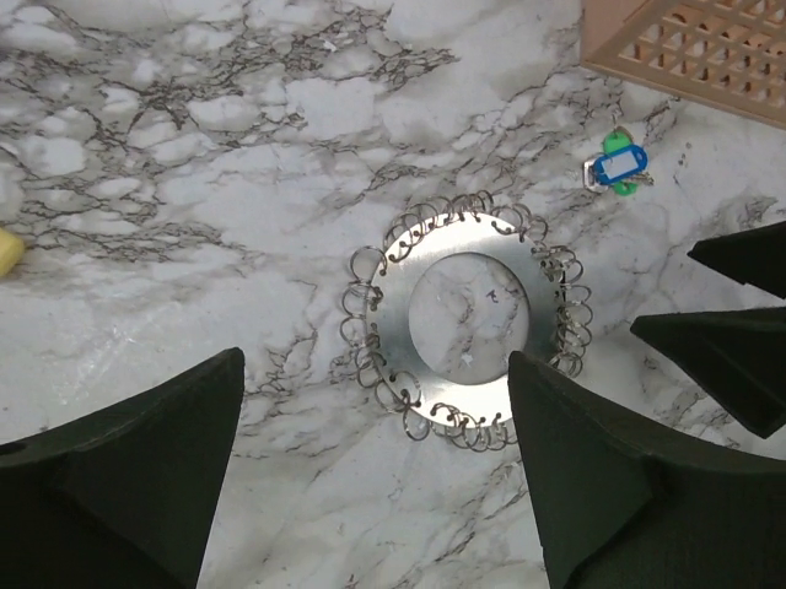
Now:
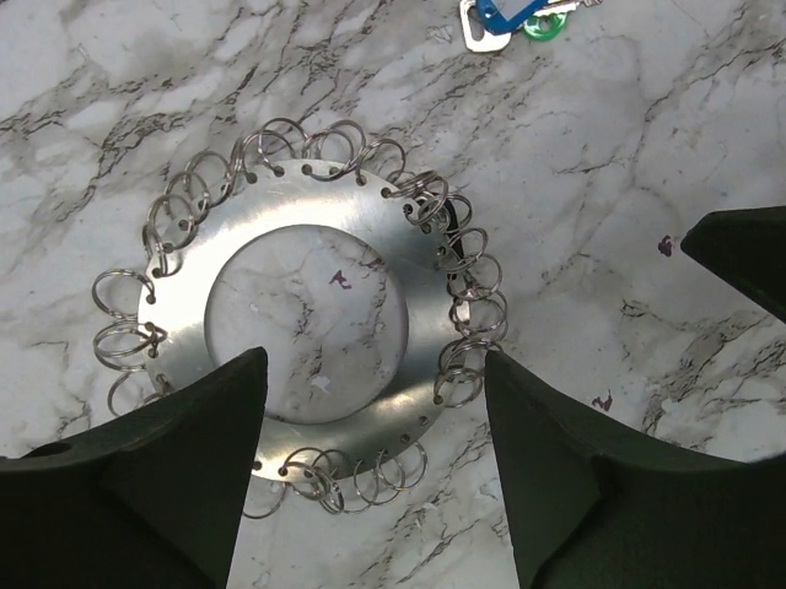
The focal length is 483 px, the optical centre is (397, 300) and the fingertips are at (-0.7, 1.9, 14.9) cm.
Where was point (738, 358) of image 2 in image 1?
[704, 412]
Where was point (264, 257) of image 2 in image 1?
[451, 268]
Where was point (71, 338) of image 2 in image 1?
[320, 283]
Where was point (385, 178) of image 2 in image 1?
[533, 242]
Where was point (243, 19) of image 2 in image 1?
[471, 131]
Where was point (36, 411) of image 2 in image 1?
[281, 326]
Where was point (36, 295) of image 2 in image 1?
[307, 249]
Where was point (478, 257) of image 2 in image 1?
[578, 304]
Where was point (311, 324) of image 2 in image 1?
[470, 318]
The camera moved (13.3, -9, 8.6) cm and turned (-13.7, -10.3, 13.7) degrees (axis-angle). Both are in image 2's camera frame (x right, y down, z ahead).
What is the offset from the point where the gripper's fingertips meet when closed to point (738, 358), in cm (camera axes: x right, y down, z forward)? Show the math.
In image 1: (704, 412)
Lens distortion: small
With the camera's turn undone = (704, 412) rotated by (13.7, 10.3, -13.7) degrees = (846, 206)
Disparity in y = 206 - 358 = -152 px
Pixels from centre = 206 - 300 = -94 px
Depth = (focal length · move down - pixels from centre · move ahead) / disparity = (483 · (-9) - (-94) · 8.6) / (-152) = (-4347 - (-808.4)) / (-152) = -3538.6 / (-152) = 23.3 cm
Right of the camera ≈ 16.7 cm
Down from the camera ≈ 2.9 cm
From the fingertips = (right, down, depth) - fingertips = (16.7, 2.9, 23.3) - (-0.7, 1.9, 14.9) = (17.4, 1.0, 8.4) cm
Between the fingers? no
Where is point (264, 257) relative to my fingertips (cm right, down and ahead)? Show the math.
In image 1: (451, 268)
Lens distortion: small
With the camera's turn undone = (451, 268) rotated by (13.7, 10.3, -13.7) degrees = (522, 121)
Disparity in x = 522 - 264 = 258 px
Pixels from centre = 522 - 397 = 125 px
Depth = (focal length · move right - pixels from centre · move ahead) / disparity = (483 · 13.3 - 125 · 8.6) / 258 = (6423.9 - 1075) / 258 = 5348.9 / 258 = 20.7 cm
Right of the camera = (x - centre x) · depth / focal length = (264 - 397) · 20.7 / 483 = -5.7 cm
Down from the camera = (y - centre y) · depth / focal length = (257 - 300) · 20.7 / 483 = -1.8 cm
From the fingertips = (right, down, depth) - fingertips = (-5.7, -1.8, 20.7) - (-0.7, 1.9, 14.9) = (-5.0, -3.7, 5.8) cm
Between the fingers? no
